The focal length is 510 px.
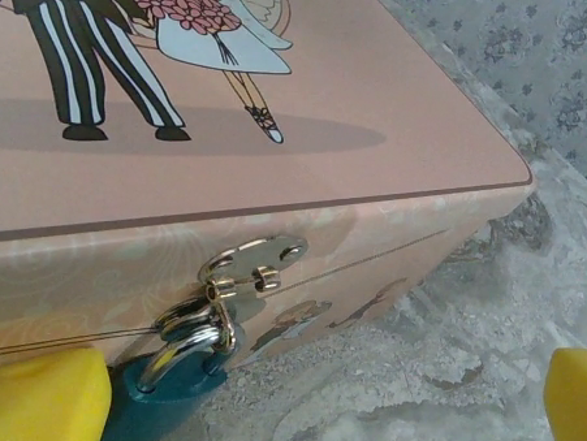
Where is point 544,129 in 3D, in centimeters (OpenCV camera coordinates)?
(27.8, -10.1, 54.8)

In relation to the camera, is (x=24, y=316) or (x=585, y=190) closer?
(x=24, y=316)

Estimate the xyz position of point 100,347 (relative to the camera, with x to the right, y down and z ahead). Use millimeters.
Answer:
(-35, 23, 96)

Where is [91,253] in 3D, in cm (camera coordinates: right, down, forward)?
(-2.8, 0.4, 7.1)

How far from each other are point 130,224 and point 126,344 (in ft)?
0.12

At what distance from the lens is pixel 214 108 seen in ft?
0.34

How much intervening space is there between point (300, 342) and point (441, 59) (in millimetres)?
418

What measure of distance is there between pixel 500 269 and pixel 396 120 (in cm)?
18.6

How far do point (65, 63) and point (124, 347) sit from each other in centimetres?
5.4

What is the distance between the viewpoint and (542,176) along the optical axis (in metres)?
0.43

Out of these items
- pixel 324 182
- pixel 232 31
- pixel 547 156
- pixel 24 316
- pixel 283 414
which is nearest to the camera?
pixel 24 316

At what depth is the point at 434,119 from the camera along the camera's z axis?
0.16 m

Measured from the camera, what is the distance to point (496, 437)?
0.679 feet

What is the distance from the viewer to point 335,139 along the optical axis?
0.12 m

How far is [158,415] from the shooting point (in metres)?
0.11

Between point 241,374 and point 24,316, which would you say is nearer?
point 24,316

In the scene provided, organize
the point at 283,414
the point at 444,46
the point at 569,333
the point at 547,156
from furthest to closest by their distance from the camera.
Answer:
the point at 444,46 → the point at 547,156 → the point at 569,333 → the point at 283,414

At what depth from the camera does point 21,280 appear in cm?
6.8

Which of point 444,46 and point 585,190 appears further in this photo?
point 444,46

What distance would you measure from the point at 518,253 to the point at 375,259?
21.6 cm

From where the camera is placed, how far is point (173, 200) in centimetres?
8.2

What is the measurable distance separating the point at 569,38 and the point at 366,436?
0.50 metres

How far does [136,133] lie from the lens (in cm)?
8.7
